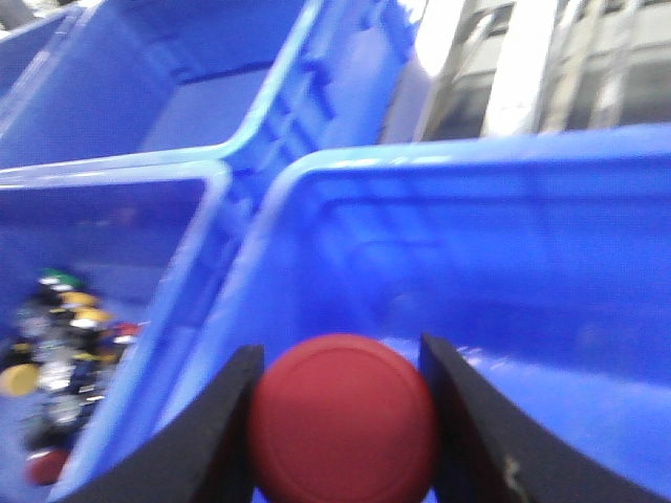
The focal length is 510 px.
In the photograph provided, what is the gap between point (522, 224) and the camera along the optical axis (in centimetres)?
27.3

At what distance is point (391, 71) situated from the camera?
52.7 cm

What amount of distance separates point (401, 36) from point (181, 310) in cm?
37.8

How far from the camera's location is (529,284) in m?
0.33

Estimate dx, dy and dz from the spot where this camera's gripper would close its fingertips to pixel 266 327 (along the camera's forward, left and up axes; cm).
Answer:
(16.9, 4.1, -1.7)

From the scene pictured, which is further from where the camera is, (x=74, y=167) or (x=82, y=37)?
(x=82, y=37)

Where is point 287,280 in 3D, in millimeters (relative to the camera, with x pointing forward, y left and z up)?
(299, 30, -23)

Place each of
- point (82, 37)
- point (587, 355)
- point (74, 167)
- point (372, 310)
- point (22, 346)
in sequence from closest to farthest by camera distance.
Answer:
point (587, 355) → point (372, 310) → point (74, 167) → point (22, 346) → point (82, 37)

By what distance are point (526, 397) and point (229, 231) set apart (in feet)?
0.71

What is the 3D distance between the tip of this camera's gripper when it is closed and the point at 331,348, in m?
0.02

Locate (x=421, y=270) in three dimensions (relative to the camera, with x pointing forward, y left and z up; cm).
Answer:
(35.9, -5.8, -2.1)

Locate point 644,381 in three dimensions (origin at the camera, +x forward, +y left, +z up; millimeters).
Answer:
(298, -175, -81)

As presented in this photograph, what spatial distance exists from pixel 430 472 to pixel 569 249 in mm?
223

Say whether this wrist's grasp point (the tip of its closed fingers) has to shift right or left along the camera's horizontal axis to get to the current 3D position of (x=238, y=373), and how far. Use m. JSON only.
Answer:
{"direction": "left", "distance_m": 0.020}

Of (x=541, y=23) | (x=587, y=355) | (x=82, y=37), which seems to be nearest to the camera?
(x=587, y=355)

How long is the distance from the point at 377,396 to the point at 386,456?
1.0 centimetres

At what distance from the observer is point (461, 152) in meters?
0.25

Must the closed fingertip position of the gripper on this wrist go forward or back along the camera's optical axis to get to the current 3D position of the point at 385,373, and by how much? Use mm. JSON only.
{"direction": "back", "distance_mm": 23}

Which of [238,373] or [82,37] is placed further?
[82,37]

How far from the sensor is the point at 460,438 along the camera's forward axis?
0.09 metres

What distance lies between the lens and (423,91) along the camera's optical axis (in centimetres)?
50.8

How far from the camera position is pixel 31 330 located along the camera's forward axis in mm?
562

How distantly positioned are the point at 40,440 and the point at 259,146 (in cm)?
33.9

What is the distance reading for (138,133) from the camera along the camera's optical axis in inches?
29.38

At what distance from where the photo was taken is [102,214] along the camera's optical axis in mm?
466

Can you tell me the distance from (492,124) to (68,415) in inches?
17.86
